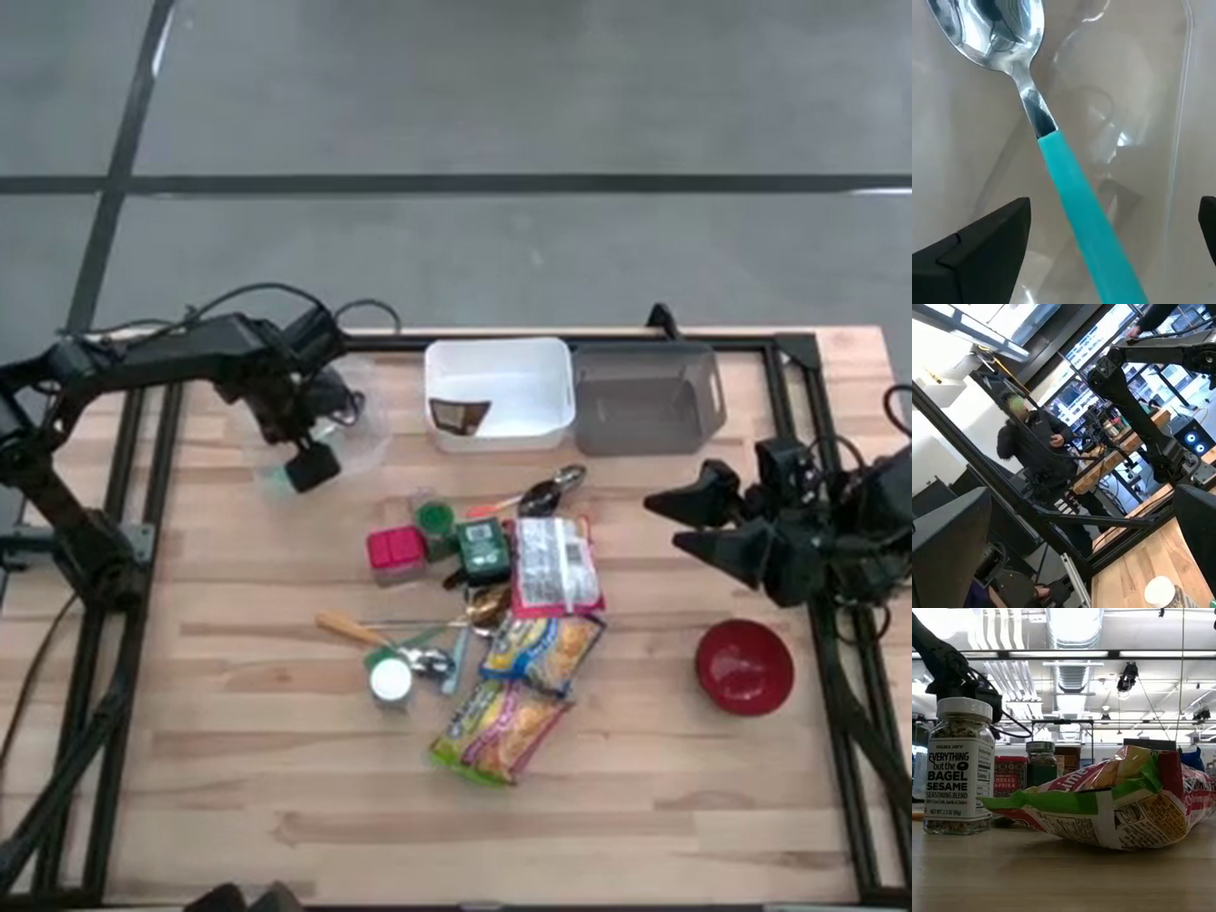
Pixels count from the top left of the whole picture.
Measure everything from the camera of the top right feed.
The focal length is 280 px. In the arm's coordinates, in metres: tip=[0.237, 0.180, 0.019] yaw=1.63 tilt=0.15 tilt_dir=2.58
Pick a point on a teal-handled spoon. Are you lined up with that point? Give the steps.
Teal-handled spoon: at (1070, 165)
Going straight down, the gripper lands at: (1105, 182)
Gap right in the image ≈ -0.018 m
Gap up in the image ≈ 0.018 m
Image right, in the arm's axes = (cos(yaw), sin(yaw)) = (cos(1.63), sin(1.63)) = (-0.059, 0.998)
Image up, in the arm's axes = (-sin(yaw), cos(yaw)) = (-0.998, -0.059)
Move = gap right × image right + gap up × image up = -0.018 × (-0.059, 0.998) + 0.018 × (-0.998, -0.059) = (-0.017, -0.019) m
Target = tip + move = (0.237, 0.180) + (-0.017, -0.019) = (0.220, 0.161) m
Length of the move = √((-0.017)² + (-0.019)²) = 0.025 m
Lined up (within 0.02 m)? 0.025 ≥ 0.02, so no
